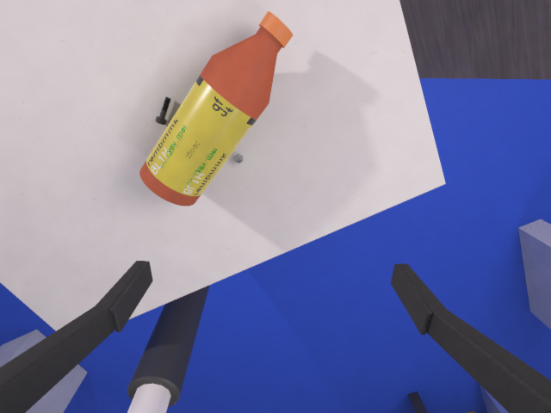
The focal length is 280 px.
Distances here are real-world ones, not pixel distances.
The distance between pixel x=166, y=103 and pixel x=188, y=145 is 7.7 cm.
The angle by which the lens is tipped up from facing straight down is 25 deg.
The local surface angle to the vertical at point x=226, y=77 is 73 deg.
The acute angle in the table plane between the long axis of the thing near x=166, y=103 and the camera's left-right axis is 63 deg.
